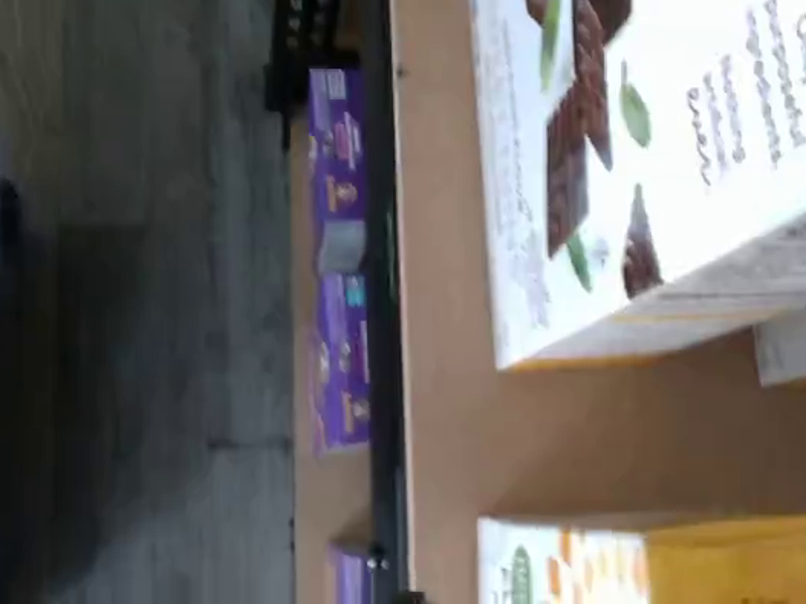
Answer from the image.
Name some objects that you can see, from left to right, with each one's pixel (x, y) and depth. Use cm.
purple box: [337, 139], 77.0 cm
purple box: [340, 364], 72.8 cm

